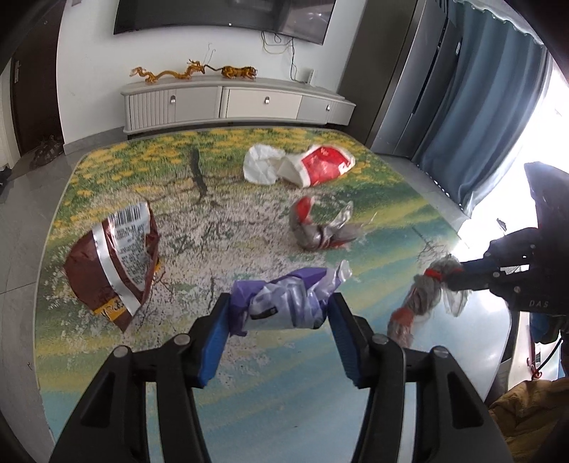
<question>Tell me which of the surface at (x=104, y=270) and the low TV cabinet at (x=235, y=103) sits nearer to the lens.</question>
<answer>surface at (x=104, y=270)</answer>
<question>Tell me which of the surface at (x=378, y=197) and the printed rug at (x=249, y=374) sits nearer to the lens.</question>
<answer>printed rug at (x=249, y=374)</answer>
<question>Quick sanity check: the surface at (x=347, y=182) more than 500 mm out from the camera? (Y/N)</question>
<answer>N</answer>
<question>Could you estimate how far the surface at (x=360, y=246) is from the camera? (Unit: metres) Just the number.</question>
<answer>0.231</answer>
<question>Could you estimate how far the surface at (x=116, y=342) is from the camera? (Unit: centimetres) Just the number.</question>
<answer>11.1</answer>
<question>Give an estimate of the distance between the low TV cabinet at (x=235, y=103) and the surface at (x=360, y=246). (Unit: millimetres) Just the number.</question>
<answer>1384</answer>
